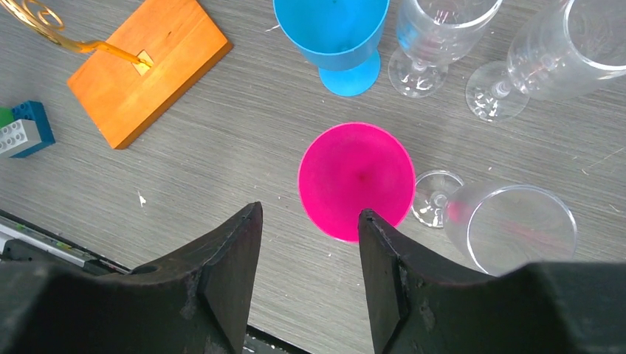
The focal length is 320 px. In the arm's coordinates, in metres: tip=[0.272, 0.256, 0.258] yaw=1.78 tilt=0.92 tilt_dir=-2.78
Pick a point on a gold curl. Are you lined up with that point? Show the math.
Gold curl: at (46, 27)
Spot straight below the gripper: (334, 204)
Offset right in the image ~ -0.245 m
Offset up in the image ~ 0.148 m
Image right, in the arm's axes = (cos(yaw), sin(yaw)) = (cos(1.78), sin(1.78)) = (-0.208, 0.978)
Image up, in the arm's axes = (-sin(yaw), cos(yaw)) = (-0.978, -0.208)
Move = offset right * image right + offset up * image up = -0.245 * (-0.208, 0.978) + 0.148 * (-0.978, -0.208) = (-0.094, -0.270) m
Target = tip + move = (0.272, 0.256) + (-0.094, -0.270) = (0.178, -0.014) m
Distance to move = sqrt((-0.094)**2 + (-0.270)**2) = 0.286 m
Lined up (within 0.02 m)? 0.286 >= 0.02, so no
